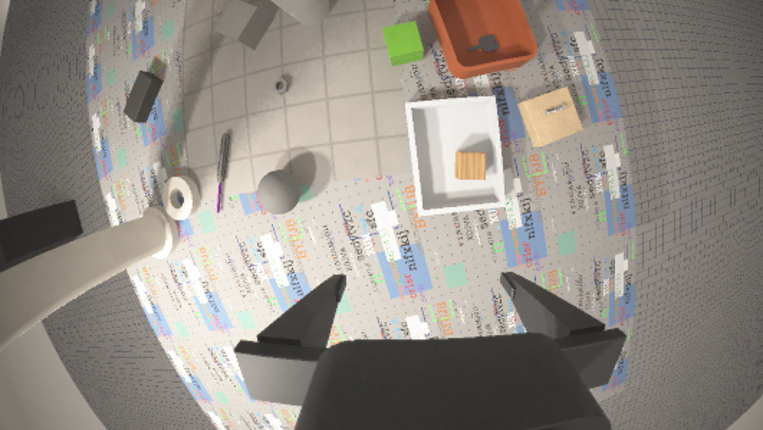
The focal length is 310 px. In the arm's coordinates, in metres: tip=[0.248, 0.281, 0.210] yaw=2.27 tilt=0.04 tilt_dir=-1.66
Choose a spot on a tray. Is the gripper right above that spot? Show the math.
Tray: pixel (440, 154)
Going straight down, the gripper lands at: (415, 196)
Gap right in the image ≈ 0.031 m
Gap up in the image ≈ 0.055 m
Image right, in the arm's axes = (cos(yaw), sin(yaw)) = (cos(2.27), sin(2.27)) = (-0.644, 0.765)
Image up, in the arm's axes = (-sin(yaw), cos(yaw)) = (-0.765, -0.644)
Move = gap right × image right + gap up × image up = 0.031 × (-0.644, 0.765) + 0.055 × (-0.765, -0.644) = (-0.062, -0.012) m
New position = tip + move = (0.248, 0.281) + (-0.062, -0.012) = (0.186, 0.269) m
Length of the move = √((-0.062)² + (-0.012)²) = 0.063 m
Lined up (within 0.02 m)? 0.063 ≥ 0.02, so no
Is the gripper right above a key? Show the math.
Key: pixel (486, 43)
Going straight down, the gripper lands at: (415, 196)
Gap right in the image ≈ 0.094 m
Gap up in the image ≈ 0.203 m
Image right, in the arm's axes = (cos(yaw), sin(yaw)) = (cos(2.27), sin(2.27)) = (-0.644, 0.765)
Image up, in the arm's axes = (-sin(yaw), cos(yaw)) = (-0.765, -0.644)
Move = gap right × image right + gap up × image up = 0.094 × (-0.644, 0.765) + 0.203 × (-0.765, -0.644) = (-0.216, -0.059) m
New position = tip + move = (0.248, 0.281) + (-0.216, -0.059) = (0.032, 0.222) m
Length of the move = √((-0.216)² + (-0.059)²) = 0.224 m
Lined up (within 0.02 m)? 0.224 ≥ 0.02, so no
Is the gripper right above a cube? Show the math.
Cube: pixel (470, 166)
Going straight down, the gripper lands at: (415, 196)
Gap right in the image ≈ 0.064 m
Gap up in the image ≈ 0.042 m
Image right, in the arm's axes = (cos(yaw), sin(yaw)) = (cos(2.27), sin(2.27)) = (-0.644, 0.765)
Image up, in the arm's axes = (-sin(yaw), cos(yaw)) = (-0.765, -0.644)
Move = gap right × image right + gap up × image up = 0.064 × (-0.644, 0.765) + 0.042 × (-0.765, -0.644) = (-0.073, 0.022) m
New position = tip + move = (0.248, 0.281) + (-0.073, 0.022) = (0.175, 0.303) m
Length of the move = √((-0.073)² + 0.022²) = 0.076 m
Lined up (within 0.02 m)? 0.076 ≥ 0.02, so no
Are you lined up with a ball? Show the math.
Ball: pixel (279, 191)
Going straight down, the gripper lands at: (415, 196)
Gap right in the image ≈ -0.161 m
Gap up in the image ≈ 0.017 m
Image right, in the arm's axes = (cos(yaw), sin(yaw)) = (cos(2.27), sin(2.27)) = (-0.644, 0.765)
Image up, in the arm's axes = (-sin(yaw), cos(yaw)) = (-0.765, -0.644)
Move = gap right × image right + gap up × image up = -0.161 × (-0.644, 0.765) + 0.017 × (-0.765, -0.644) = (0.091, -0.134) m
New position = tip + move = (0.248, 0.281) + (0.091, -0.134) = (0.339, 0.147) m
Length of the move = √(0.091² + (-0.134)²) = 0.162 m
Lined up (within 0.02 m)? 0.162 ≥ 0.02, so no
